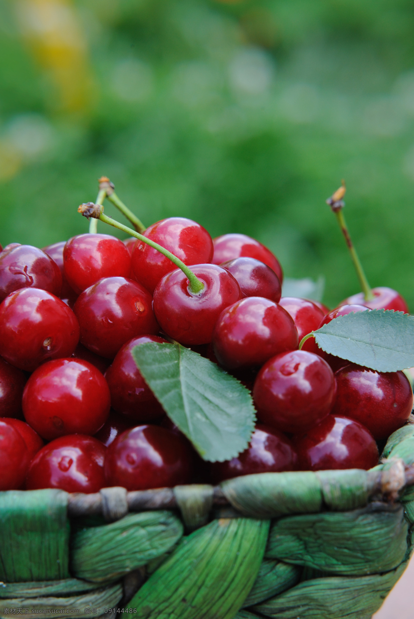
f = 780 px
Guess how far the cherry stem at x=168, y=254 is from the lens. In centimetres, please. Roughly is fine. 21
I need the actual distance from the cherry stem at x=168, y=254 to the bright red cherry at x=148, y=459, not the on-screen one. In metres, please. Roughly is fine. 0.06
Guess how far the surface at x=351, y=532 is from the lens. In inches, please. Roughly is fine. 7
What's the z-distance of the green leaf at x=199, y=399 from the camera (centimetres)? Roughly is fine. 19
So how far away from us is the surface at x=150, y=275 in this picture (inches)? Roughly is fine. 9
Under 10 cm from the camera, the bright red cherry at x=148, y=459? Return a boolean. false
